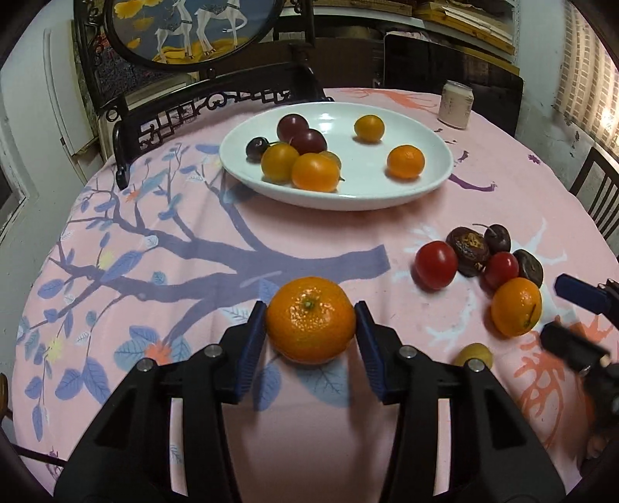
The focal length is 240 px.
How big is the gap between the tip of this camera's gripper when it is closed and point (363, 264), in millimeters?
56

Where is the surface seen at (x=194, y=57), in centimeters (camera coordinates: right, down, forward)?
(-18.3, -29.7, 25.5)

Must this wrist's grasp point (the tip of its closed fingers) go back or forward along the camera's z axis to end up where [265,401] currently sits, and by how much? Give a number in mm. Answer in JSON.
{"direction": "back", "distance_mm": 23}

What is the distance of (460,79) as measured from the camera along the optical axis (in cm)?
135.6

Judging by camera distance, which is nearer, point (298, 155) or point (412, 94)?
point (298, 155)

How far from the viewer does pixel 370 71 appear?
2.897ft

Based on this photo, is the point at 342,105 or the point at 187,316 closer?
the point at 187,316

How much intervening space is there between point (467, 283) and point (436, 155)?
0.506 feet

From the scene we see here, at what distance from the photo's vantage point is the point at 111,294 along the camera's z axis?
0.151 m

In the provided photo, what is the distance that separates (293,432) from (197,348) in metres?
0.076

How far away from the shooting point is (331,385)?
11.4 cm

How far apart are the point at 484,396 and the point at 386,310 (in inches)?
3.73

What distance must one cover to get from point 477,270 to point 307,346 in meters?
0.137

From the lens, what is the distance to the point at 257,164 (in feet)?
0.806

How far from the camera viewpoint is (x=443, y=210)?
7.91 inches

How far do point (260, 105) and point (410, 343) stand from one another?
0.453m

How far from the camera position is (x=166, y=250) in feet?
0.590

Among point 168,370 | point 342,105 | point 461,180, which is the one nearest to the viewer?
point 168,370

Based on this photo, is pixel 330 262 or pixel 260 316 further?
pixel 330 262

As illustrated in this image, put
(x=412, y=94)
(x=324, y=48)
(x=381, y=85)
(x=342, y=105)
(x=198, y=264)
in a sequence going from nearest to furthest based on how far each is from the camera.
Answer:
(x=198, y=264) < (x=342, y=105) < (x=412, y=94) < (x=324, y=48) < (x=381, y=85)

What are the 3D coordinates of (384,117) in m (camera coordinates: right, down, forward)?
(0.109, -0.186, 0.298)

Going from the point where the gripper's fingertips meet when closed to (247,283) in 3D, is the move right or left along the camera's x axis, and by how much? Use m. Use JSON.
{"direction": "left", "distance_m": 0.043}

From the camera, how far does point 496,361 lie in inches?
4.26

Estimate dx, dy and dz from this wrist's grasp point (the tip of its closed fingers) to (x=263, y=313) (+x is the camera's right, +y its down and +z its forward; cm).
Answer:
(-2.2, -0.1, -2.0)

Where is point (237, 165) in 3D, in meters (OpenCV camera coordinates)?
(-0.073, -0.080, 0.224)

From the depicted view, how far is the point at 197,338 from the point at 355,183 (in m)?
0.185

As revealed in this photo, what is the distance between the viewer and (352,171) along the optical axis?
0.759 feet
